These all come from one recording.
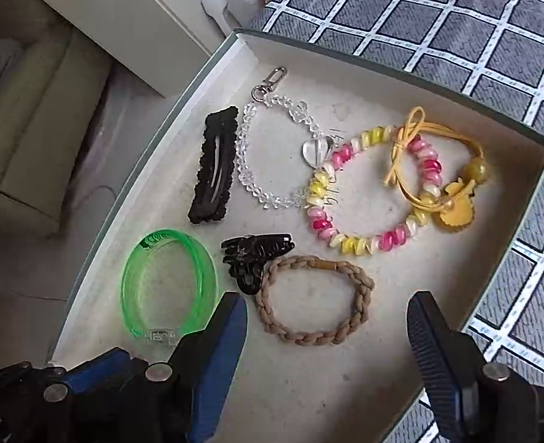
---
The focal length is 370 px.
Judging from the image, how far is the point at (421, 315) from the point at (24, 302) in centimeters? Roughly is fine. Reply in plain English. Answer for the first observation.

The 3D distance between the point at (421, 315) and the point at (24, 302) comes to 175 cm.

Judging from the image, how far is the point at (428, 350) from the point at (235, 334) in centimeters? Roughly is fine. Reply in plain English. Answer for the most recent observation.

The distance separating the point at (428, 350) and the point at (235, 334) is roughly 6 cm.

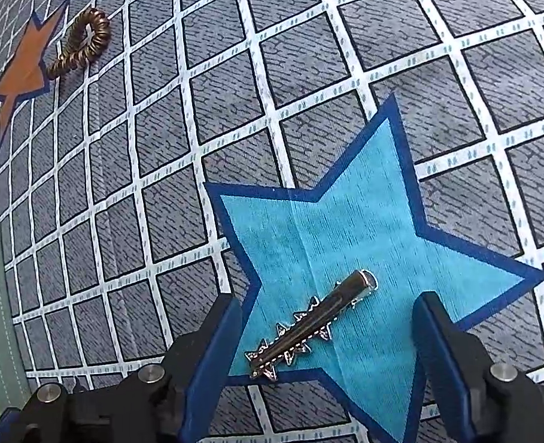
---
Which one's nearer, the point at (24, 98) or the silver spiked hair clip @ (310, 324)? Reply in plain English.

Measured from the camera, the closer of the point at (24, 98) and the silver spiked hair clip @ (310, 324) is the silver spiked hair clip @ (310, 324).

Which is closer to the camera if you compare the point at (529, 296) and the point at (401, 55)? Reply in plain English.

Depth-wise, of the point at (529, 296) and the point at (401, 55), the nearer is the point at (529, 296).

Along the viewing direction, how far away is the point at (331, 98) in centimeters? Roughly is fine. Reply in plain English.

By my estimate, the point at (331, 98) is 14 cm from the camera.

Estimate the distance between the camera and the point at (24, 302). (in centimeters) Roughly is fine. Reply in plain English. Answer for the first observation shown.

The distance between the camera and the point at (24, 302) comes out to 135 cm.

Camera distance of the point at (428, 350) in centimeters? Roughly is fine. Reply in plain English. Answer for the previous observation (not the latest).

In camera coordinates, the point at (428, 350) has a depth of 9 cm.

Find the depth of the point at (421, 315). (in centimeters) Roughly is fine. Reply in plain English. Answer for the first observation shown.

Looking through the camera, the point at (421, 315) is about 10 cm away.

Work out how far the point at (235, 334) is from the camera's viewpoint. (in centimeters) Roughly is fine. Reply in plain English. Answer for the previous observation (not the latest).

The camera sees the point at (235, 334) at a depth of 11 cm.

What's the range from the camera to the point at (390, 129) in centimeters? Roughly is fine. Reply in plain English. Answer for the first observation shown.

Looking through the camera, the point at (390, 129) is about 18 cm away.

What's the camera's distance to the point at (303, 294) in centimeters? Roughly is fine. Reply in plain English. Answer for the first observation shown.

Looking through the camera, the point at (303, 294) is about 19 cm away.

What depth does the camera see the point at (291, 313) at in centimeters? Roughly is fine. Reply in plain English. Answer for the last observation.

The depth of the point at (291, 313) is 14 cm.

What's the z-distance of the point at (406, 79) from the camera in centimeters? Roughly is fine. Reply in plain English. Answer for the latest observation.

Measured from the camera, the point at (406, 79) is 13 cm away.

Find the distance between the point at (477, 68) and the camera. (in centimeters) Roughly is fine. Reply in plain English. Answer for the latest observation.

The distance between the lens and the point at (477, 68) is 12 cm.

